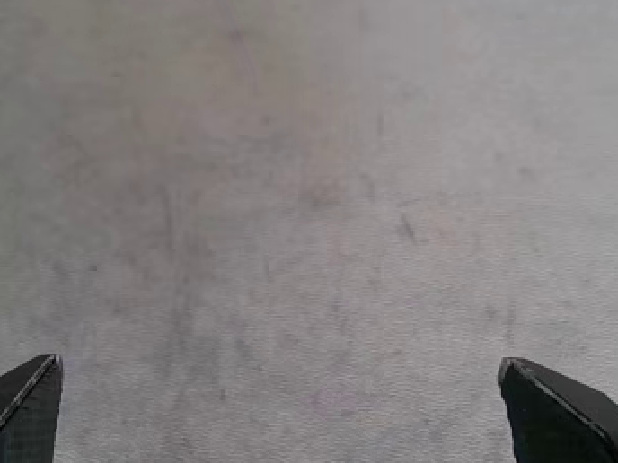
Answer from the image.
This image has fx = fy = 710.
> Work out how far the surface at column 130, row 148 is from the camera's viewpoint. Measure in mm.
The camera is 190mm from the surface at column 130, row 148.
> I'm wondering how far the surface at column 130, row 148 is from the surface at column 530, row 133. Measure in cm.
10.7cm or so.
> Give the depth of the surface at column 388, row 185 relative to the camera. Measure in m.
It's roughly 0.186m from the lens.
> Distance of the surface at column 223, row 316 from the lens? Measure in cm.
15.9cm.
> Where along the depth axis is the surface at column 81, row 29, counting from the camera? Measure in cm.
Around 22.2cm.
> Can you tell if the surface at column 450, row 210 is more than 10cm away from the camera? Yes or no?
yes
